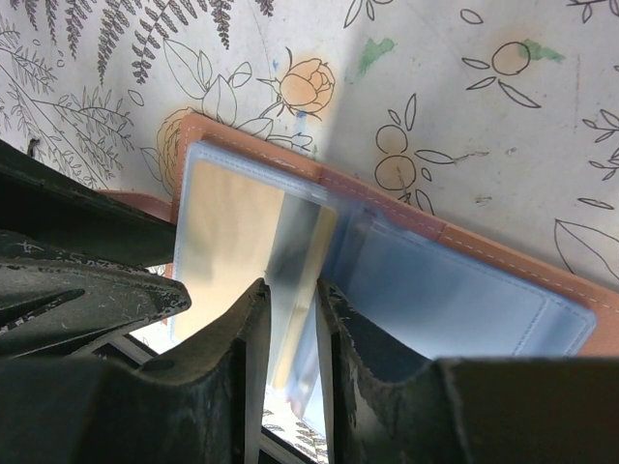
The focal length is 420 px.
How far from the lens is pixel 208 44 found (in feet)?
0.470

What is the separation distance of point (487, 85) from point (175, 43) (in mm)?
107

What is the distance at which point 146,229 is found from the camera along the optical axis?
16.0 cm

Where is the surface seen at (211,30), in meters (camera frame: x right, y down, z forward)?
(-0.033, -0.068, 0.141)

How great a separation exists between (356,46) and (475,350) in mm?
97

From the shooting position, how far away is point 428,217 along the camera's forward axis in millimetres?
128

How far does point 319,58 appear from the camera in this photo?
128 millimetres

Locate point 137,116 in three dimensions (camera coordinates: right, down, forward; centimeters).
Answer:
(-7.0, -4.7, 16.8)

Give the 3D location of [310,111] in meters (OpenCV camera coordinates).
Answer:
(0.000, -0.039, 0.135)

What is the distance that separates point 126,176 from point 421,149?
0.129 meters

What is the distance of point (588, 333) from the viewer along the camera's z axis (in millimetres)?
114

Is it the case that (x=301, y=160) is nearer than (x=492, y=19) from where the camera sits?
No

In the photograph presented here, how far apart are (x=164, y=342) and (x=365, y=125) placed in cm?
15.3

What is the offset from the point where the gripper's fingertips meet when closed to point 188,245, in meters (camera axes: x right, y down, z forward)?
(-0.042, -0.015, 0.014)

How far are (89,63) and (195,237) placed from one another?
88mm

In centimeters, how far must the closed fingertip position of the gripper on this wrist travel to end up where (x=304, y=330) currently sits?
2.0

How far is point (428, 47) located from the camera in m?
0.113

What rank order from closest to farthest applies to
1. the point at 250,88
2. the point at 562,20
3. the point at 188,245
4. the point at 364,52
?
the point at 562,20 < the point at 364,52 < the point at 250,88 < the point at 188,245

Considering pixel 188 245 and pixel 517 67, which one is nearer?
pixel 517 67

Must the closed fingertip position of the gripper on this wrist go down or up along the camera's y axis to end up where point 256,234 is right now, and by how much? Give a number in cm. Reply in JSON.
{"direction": "up", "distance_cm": 1.9}

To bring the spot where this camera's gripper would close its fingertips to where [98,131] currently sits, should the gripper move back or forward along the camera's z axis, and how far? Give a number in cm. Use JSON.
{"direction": "forward", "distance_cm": 3.3}

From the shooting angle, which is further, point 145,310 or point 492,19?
point 145,310

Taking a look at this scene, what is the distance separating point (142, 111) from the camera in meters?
0.167

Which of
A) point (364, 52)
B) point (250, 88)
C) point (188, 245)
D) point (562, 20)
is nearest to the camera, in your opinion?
point (562, 20)

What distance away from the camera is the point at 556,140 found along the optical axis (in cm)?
10.7

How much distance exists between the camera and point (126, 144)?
17.7 cm

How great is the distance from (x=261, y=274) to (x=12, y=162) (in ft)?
0.307
